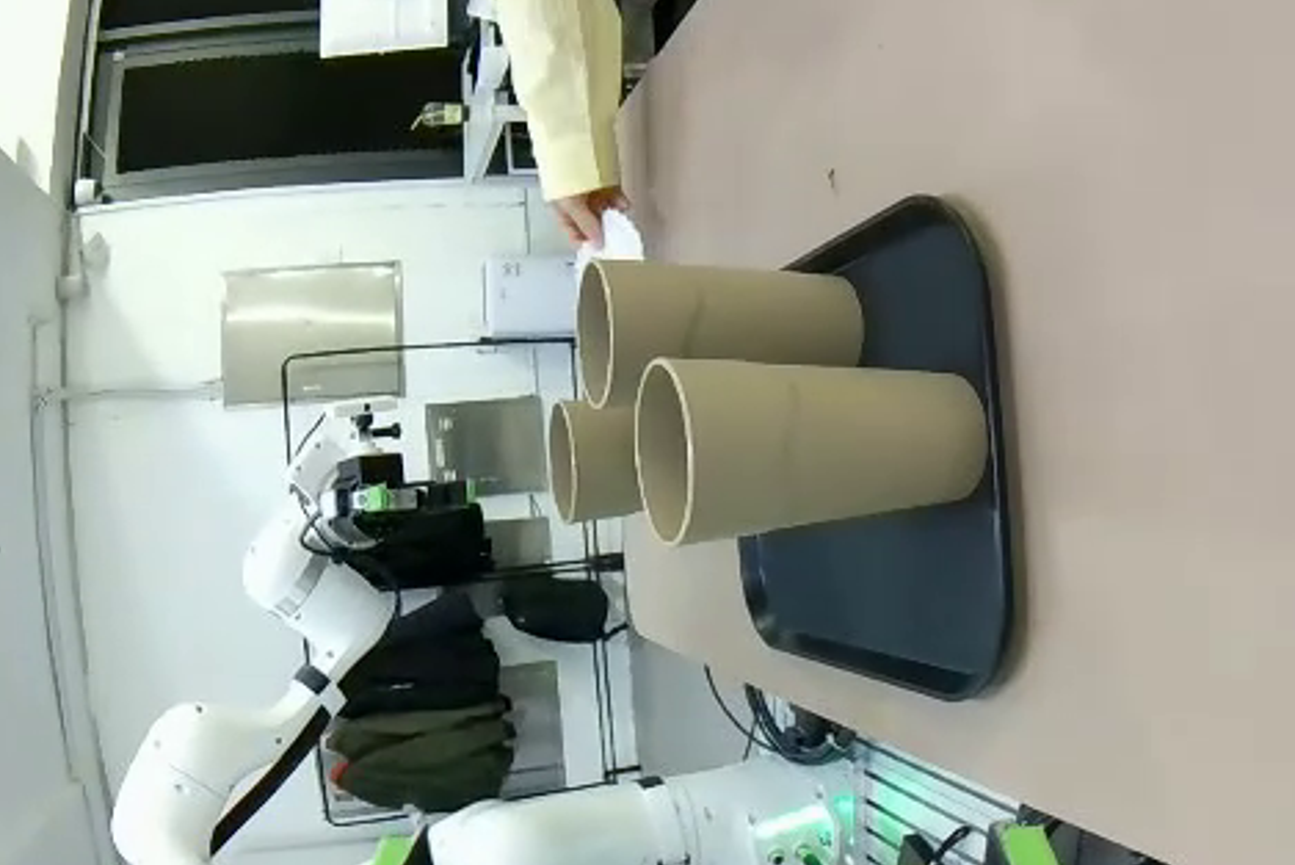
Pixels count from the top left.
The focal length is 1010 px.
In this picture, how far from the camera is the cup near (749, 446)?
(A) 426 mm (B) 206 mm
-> A
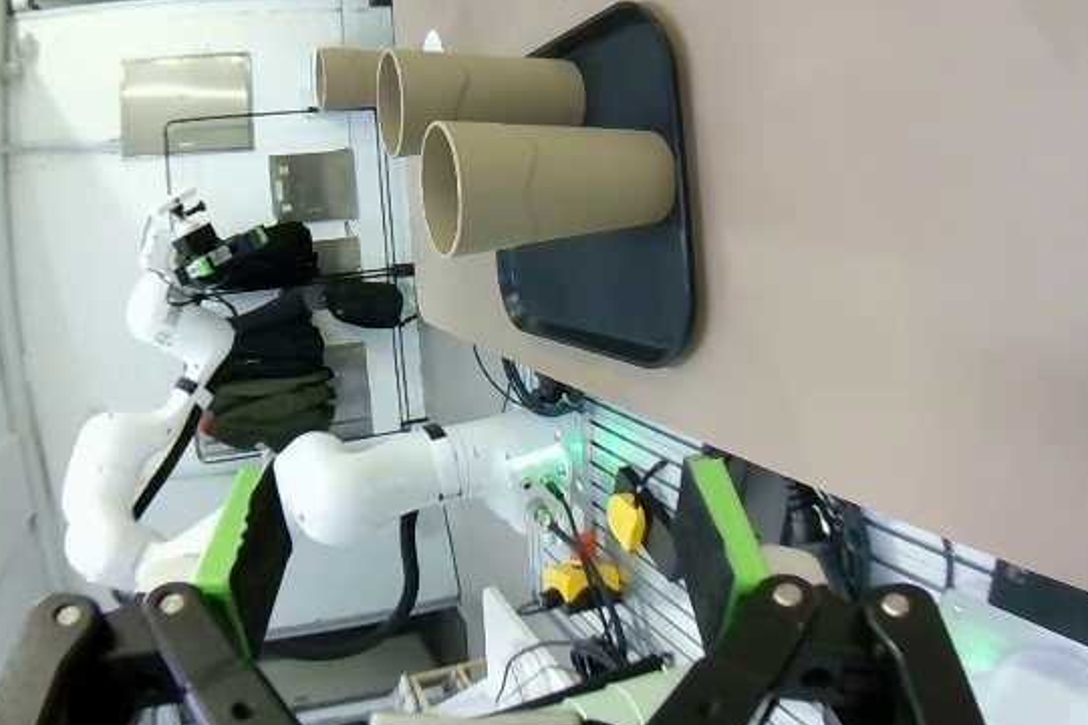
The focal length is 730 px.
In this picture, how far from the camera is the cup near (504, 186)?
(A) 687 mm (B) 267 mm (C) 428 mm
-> C
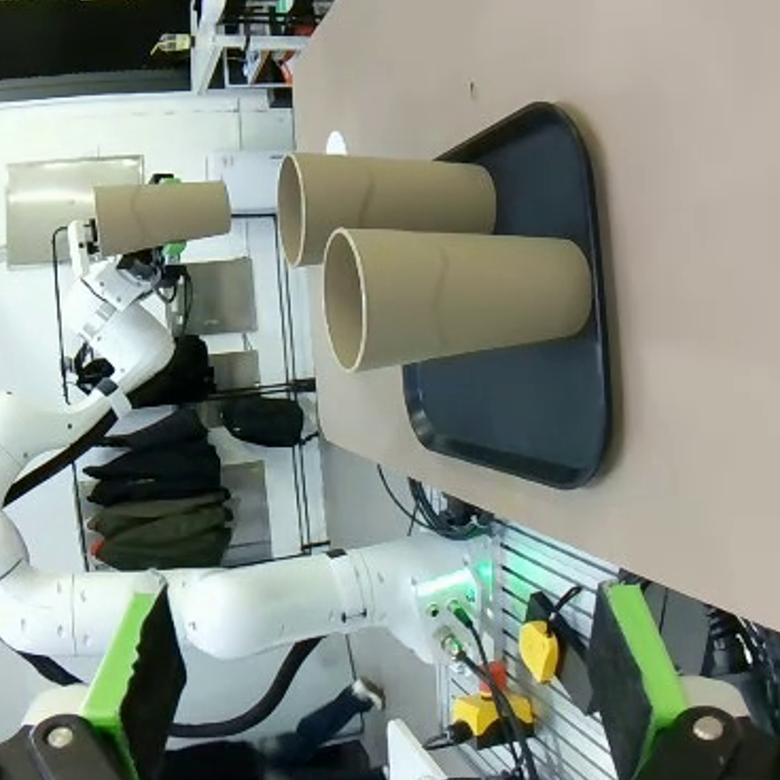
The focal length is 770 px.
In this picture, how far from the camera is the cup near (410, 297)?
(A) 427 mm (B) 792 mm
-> A
